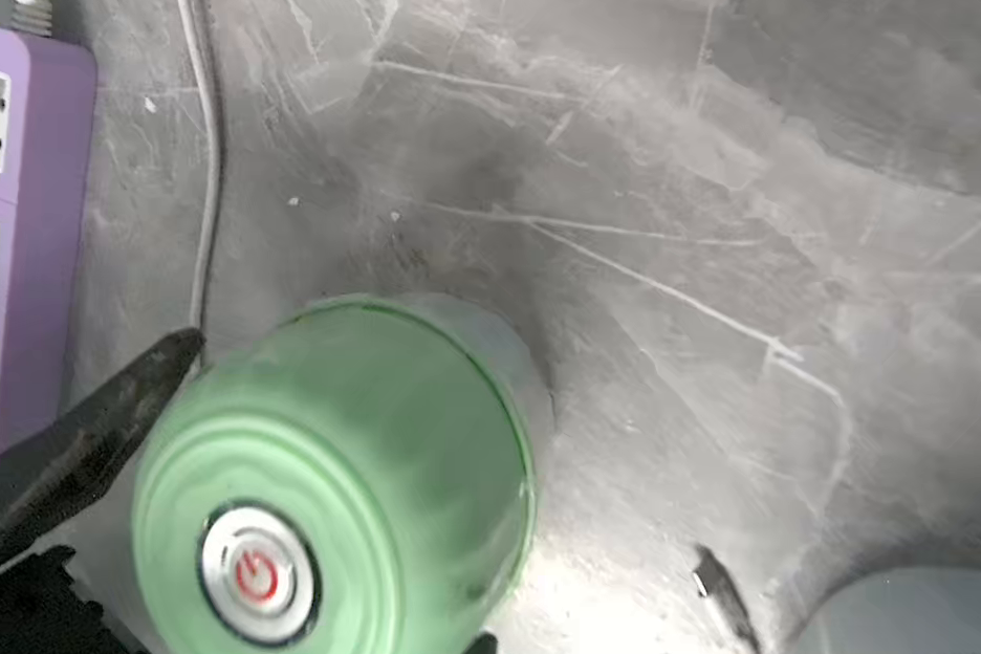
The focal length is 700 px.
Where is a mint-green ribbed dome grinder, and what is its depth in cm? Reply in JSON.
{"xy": [340, 482], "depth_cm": 13.3}
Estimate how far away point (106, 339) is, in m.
0.291
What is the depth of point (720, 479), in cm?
21.3
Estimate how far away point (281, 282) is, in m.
0.258
